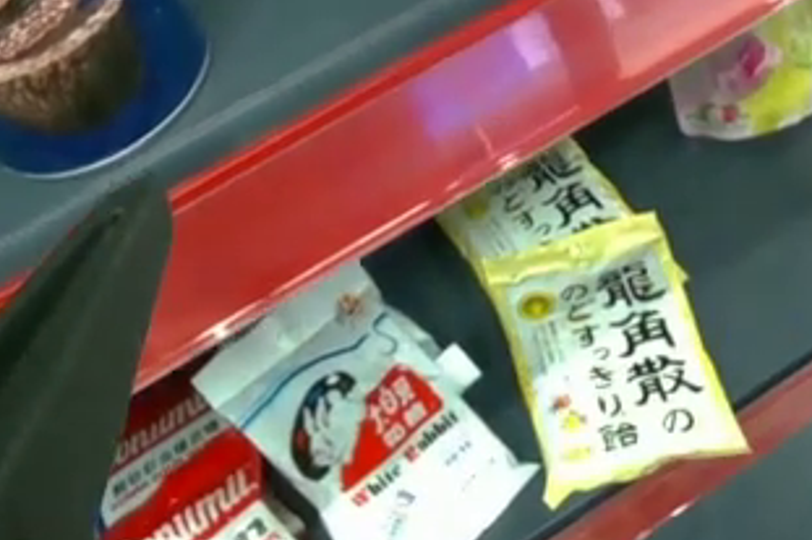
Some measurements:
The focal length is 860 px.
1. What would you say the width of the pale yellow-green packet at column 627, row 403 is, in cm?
About 12.2 centimeters.
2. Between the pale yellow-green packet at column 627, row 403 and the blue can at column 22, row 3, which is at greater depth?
The pale yellow-green packet.
